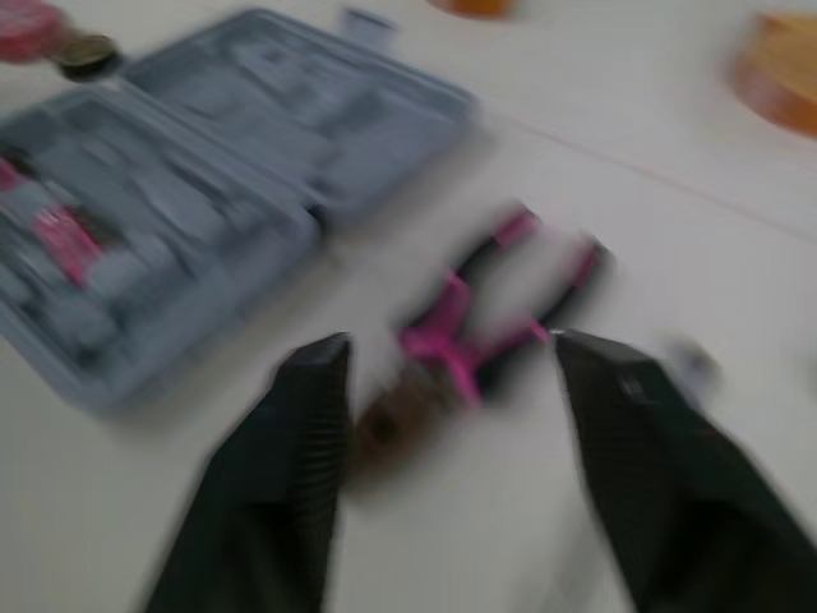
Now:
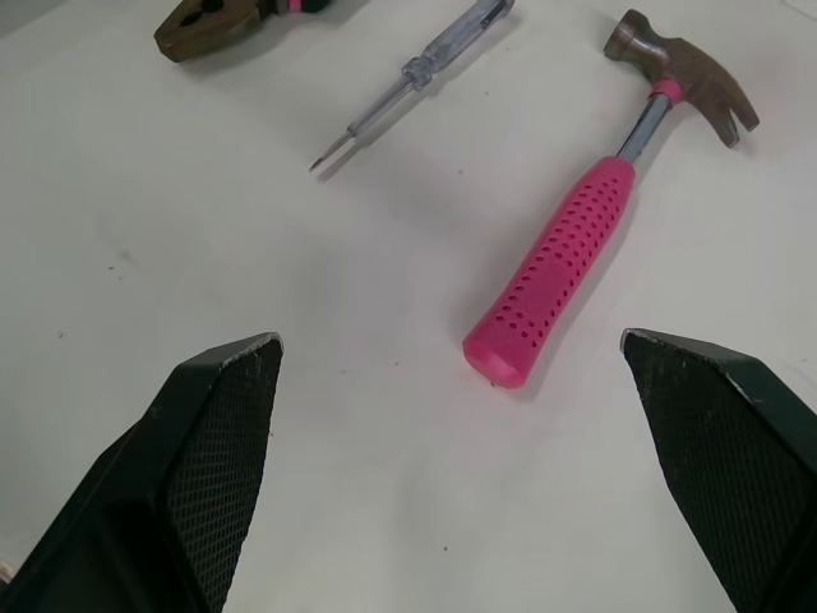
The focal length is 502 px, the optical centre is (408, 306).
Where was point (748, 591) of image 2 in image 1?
on the gripper
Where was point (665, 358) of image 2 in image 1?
on the gripper
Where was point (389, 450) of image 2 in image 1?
out of view
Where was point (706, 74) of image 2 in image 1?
out of view
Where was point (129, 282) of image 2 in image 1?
out of view
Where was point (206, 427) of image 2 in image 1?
on the gripper
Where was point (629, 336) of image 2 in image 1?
on the gripper
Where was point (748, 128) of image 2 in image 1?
out of view
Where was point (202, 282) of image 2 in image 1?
out of view
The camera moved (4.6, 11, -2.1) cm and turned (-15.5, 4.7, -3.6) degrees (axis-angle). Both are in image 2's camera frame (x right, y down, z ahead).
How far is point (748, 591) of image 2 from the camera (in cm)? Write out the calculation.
Same point in image 1: it moves with the camera, so can't triangulate
Estimated depth ≈ 6.5 cm
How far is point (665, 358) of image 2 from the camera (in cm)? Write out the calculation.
Same point in image 1: it moves with the camera, so can't triangulate
Estimated depth ≈ 8.6 cm
